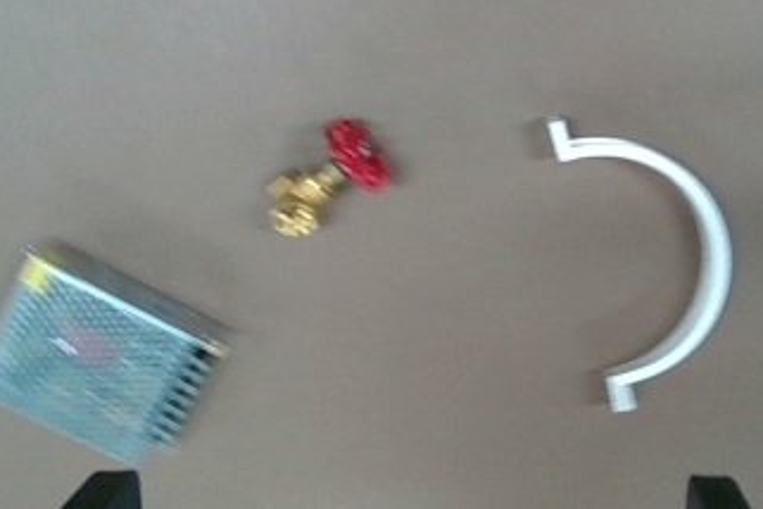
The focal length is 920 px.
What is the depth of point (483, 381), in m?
0.624
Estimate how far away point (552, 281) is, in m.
0.613
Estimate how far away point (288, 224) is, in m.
0.574
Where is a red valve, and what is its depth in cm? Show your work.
Location: (357, 155)
Edge pixels: (335, 122), (379, 189)
Size in pixels = √((379 − 335)² + (189 − 122)²) = 80 px
Actual size ≈ 5.0 cm
Distance = focal length × actual size ÷ size in pixels = 920 × 5.0 ÷ 80 = 57.5 cm
